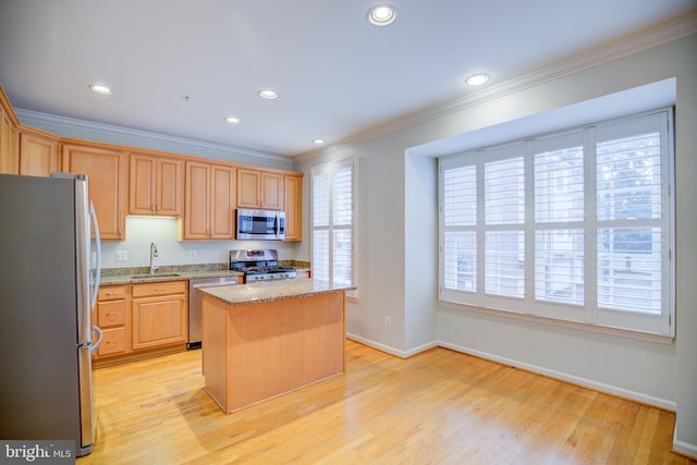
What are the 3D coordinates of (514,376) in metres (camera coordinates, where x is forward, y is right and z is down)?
(3.26, 1.59, 1.38)

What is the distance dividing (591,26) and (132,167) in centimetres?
438

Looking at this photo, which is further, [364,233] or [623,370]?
[364,233]

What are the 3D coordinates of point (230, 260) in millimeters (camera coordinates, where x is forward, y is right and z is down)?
(4926, -1712, 410)

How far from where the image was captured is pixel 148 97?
313 centimetres

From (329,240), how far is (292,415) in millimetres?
2533

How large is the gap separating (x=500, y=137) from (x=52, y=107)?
443 centimetres

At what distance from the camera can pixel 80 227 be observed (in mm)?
2066

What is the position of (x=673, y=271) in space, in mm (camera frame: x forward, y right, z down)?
(2545, 2434, 294)

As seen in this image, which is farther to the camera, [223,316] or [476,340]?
[476,340]

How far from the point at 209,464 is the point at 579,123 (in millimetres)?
3777

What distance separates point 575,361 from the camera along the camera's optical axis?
3064 mm

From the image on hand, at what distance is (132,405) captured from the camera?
2691mm

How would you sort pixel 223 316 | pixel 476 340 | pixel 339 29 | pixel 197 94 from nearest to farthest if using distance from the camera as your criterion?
pixel 339 29
pixel 223 316
pixel 197 94
pixel 476 340

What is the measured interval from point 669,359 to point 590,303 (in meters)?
0.61

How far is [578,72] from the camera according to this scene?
8.19 feet

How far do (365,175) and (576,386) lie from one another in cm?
302

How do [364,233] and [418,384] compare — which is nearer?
[418,384]

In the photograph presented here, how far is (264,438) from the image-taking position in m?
2.27

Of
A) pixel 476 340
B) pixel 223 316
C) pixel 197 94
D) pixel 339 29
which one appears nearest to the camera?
pixel 339 29

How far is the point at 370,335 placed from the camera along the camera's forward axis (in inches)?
165

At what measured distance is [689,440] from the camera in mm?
2059

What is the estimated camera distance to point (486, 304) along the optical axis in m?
3.68
